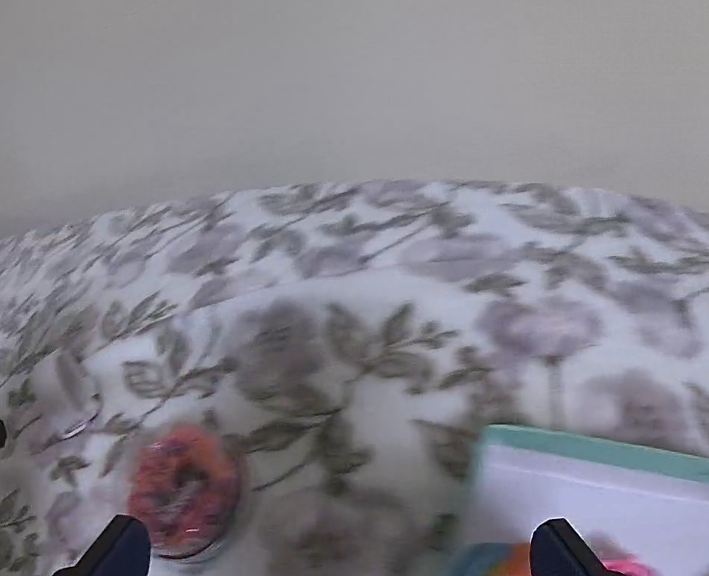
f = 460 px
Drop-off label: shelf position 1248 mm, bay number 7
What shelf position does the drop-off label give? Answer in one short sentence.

The label gives a shelf position of 1248 mm.

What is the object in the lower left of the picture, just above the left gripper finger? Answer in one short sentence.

It is a round, orange-pink object that looks like a donut.

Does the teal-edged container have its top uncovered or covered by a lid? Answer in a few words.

Uncovered, with no lid on

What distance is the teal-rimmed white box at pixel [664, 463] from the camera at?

5.9 inches

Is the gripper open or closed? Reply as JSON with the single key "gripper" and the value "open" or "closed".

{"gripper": "open"}

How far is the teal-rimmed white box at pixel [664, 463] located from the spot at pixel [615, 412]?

1.8 inches

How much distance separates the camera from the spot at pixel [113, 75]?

16.1 inches

